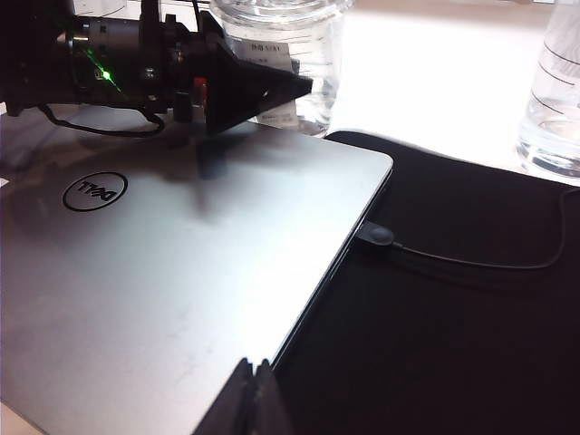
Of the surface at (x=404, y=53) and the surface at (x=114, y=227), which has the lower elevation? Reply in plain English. It's the surface at (x=404, y=53).
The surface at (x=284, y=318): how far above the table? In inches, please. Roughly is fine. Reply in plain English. Its height is 1 inch.
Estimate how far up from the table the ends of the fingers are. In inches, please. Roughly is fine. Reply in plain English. The tips are 4 inches up.
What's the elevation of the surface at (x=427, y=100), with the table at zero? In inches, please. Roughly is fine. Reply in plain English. Its height is 0 inches.
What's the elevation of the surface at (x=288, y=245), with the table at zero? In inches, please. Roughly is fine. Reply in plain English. It's 1 inch up.
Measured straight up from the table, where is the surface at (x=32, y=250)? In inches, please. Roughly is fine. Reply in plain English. Its height is 1 inch.
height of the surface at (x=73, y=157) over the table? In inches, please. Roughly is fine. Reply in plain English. It's 1 inch up.
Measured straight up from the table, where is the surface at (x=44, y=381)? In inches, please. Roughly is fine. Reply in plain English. It's 1 inch up.
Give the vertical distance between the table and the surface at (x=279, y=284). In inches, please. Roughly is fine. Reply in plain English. It's 1 inch up.
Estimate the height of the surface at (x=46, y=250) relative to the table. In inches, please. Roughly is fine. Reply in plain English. Its height is 1 inch.
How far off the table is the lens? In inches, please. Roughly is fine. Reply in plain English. It's 7 inches up.
